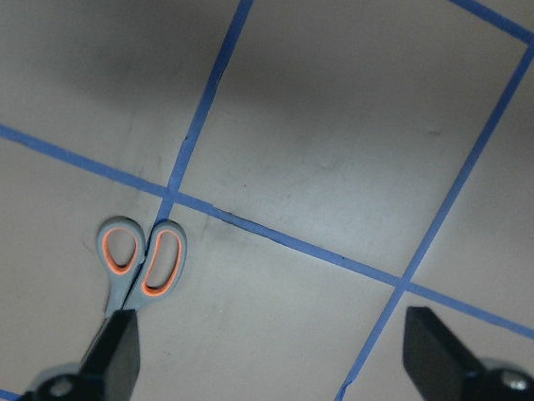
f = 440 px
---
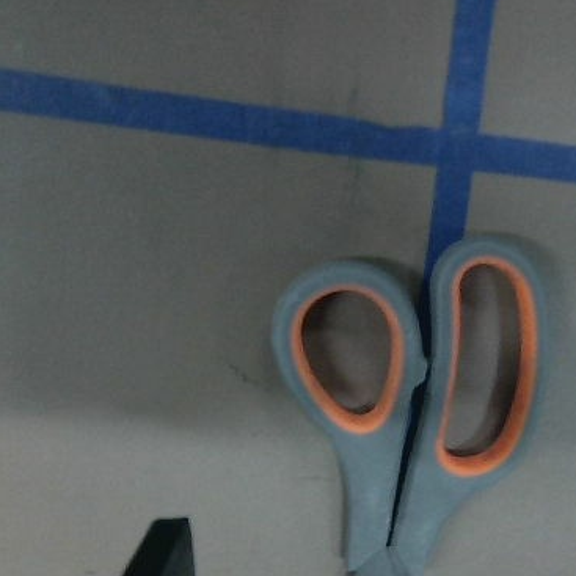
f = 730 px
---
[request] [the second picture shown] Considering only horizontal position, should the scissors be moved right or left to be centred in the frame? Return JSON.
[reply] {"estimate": "left"}
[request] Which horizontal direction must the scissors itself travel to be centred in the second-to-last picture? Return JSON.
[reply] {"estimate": "right"}
